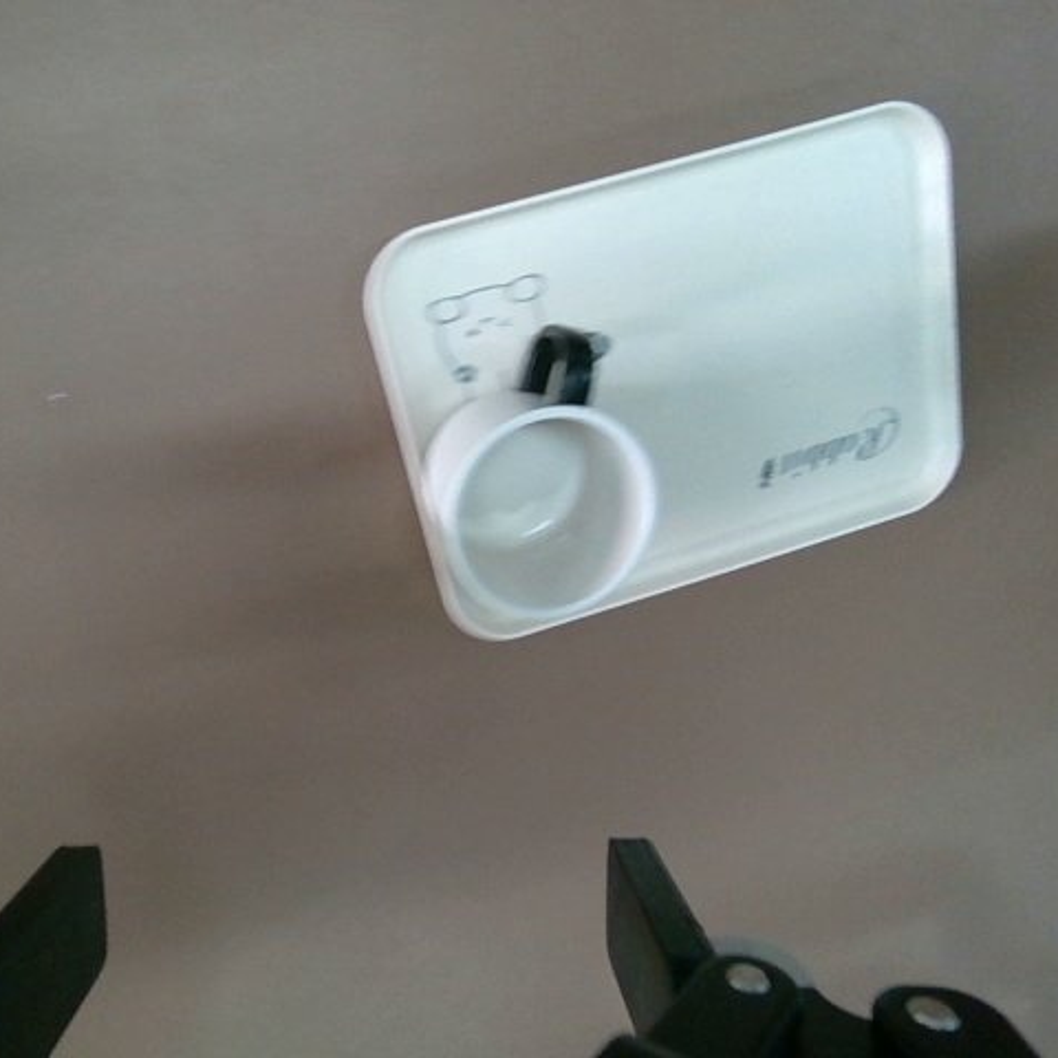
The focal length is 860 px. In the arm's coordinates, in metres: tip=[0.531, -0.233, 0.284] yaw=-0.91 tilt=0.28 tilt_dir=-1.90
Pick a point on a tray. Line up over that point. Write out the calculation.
Tray: pixel (805, 287)
Spot straight below the gripper: (306, 487)
Offset right in the image ≈ 0.267 m
Offset up in the image ≈ 0.093 m
Image right, in the arm's axes = (cos(yaw), sin(yaw)) = (cos(-0.91), sin(-0.91)) = (0.614, -0.790)
Image up, in the arm's axes = (-sin(yaw), cos(yaw)) = (0.790, 0.614)
Move = offset right * image right + offset up * image up = 0.267 * (0.614, -0.790) + 0.093 * (0.790, 0.614) = (0.237, -0.154) m
New position = tip + move = (0.531, -0.233) + (0.237, -0.154) = (0.768, -0.387) m
Length of the move = sqrt(0.237^2 + (-0.154)^2) = 0.283 m
Already lined up (within 0.02 m)? 0.283 >= 0.02, so no
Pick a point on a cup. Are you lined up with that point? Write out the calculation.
Cup: pixel (541, 508)
Spot straight below the gripper: (306, 487)
Offset right in the image ≈ 0.125 m
Offset up in the image ≈ -0.019 m
Image right, in the arm's axes = (cos(yaw), sin(yaw)) = (cos(-0.91), sin(-0.91)) = (0.614, -0.790)
Image up, in the arm's axes = (-sin(yaw), cos(yaw)) = (0.790, 0.614)
Move = offset right * image right + offset up * image up = 0.125 * (0.614, -0.790) + (-0.019) * (0.790, 0.614) = (0.062, -0.110) m
New position = tip + move = (0.531, -0.233) + (0.062, -0.110) = (0.593, -0.343) m
Length of the move = sqrt(0.062^2 + (-0.110)^2) = 0.126 m
Lined up (within 0.02 m)? 0.126 >= 0.02, so no
